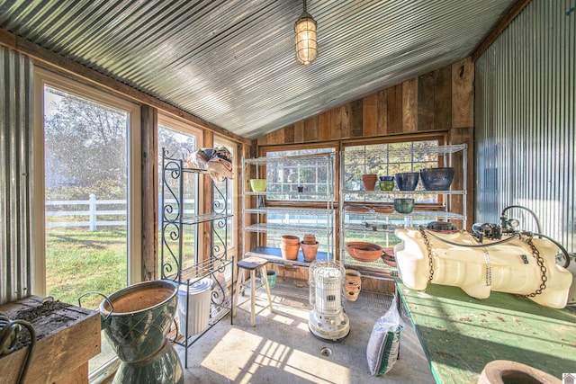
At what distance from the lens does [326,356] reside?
166 centimetres

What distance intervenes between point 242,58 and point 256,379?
87.6 inches

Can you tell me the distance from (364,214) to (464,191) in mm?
911

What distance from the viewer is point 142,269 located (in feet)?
5.41

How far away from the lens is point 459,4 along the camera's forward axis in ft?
4.65

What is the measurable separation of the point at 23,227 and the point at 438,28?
9.52 ft

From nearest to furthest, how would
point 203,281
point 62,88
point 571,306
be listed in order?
point 571,306, point 62,88, point 203,281

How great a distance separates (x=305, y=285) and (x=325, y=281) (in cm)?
105

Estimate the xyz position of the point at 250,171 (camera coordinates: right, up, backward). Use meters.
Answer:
(-0.55, 0.30, -3.02)

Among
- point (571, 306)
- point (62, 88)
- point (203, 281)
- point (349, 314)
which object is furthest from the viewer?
point (349, 314)

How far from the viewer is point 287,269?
116 inches

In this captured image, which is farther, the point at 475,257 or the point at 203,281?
the point at 203,281

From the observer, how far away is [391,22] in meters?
1.41

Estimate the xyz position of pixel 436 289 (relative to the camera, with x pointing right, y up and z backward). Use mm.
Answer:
(832, -546, -1162)

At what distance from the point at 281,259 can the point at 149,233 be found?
4.36 ft

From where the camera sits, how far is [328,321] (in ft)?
6.15

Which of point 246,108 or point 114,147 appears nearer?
point 114,147

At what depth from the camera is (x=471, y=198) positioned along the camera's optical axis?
214 centimetres

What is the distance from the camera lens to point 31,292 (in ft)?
3.43

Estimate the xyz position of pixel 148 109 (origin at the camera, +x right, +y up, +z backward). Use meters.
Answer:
(-1.11, 0.66, -1.65)

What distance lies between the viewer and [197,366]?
1.56 meters

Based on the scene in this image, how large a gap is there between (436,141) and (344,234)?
1.51 m

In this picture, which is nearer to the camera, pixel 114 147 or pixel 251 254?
pixel 114 147
